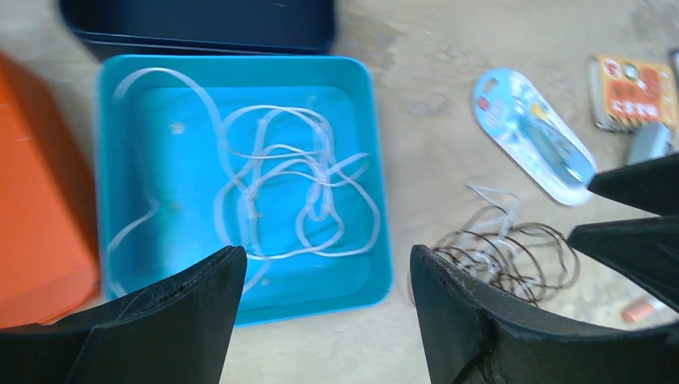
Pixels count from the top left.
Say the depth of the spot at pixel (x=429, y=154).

~12.8 inches

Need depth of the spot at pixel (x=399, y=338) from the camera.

~11.8 inches

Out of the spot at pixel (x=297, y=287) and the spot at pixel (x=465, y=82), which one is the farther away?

The spot at pixel (x=465, y=82)

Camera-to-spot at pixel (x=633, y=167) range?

~7.9 inches

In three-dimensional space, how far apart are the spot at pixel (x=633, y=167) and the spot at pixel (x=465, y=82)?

~7.0 inches

